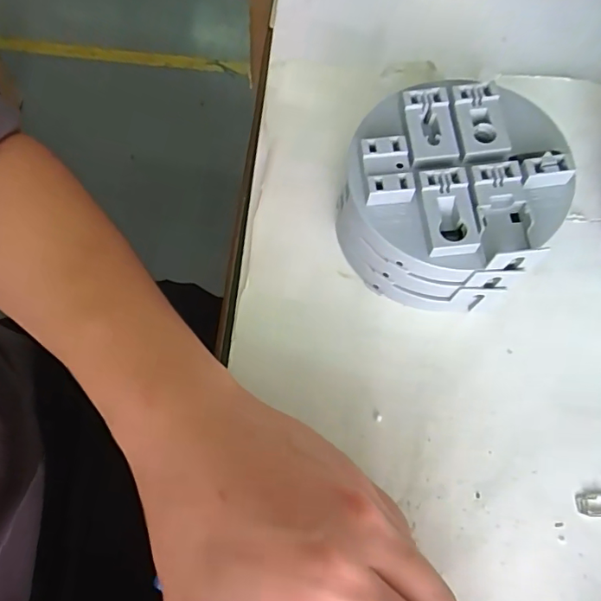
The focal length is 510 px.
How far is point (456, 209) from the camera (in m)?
0.226
